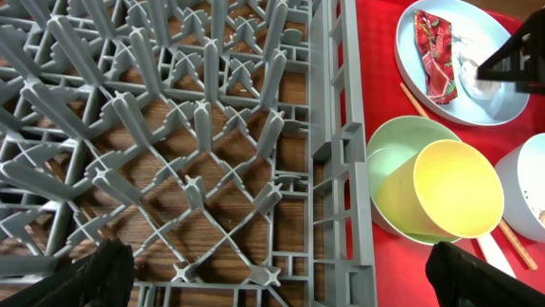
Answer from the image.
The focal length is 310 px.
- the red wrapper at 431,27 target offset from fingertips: 19.0 cm right, then 4.2 cm up, then 34.7 cm forward
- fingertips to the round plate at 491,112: 38.6 cm
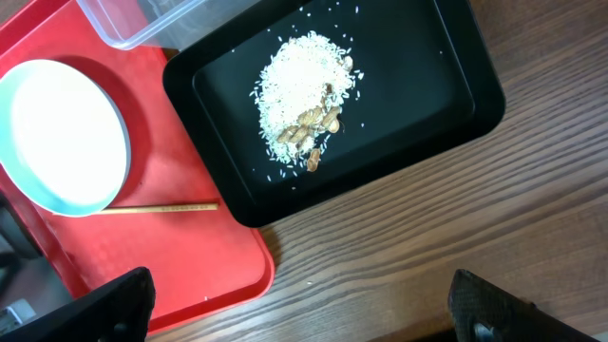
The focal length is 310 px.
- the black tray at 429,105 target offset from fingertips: 12.1 cm right, then 0.6 cm up, then 22.1 cm forward
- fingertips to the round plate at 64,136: 40.8 cm
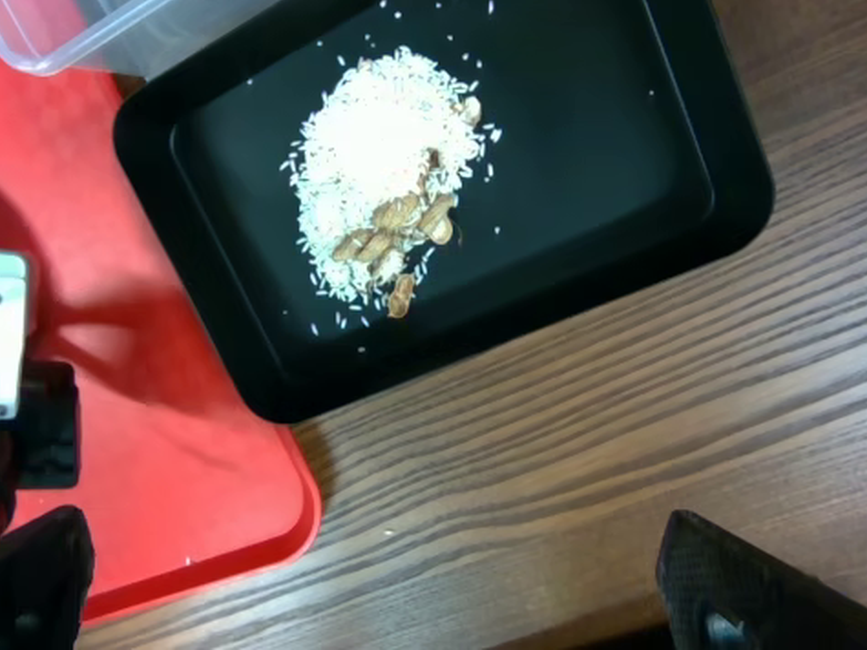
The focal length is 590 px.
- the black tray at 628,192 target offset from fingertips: 12.4 cm right, then 0.8 cm up, then 22.0 cm forward
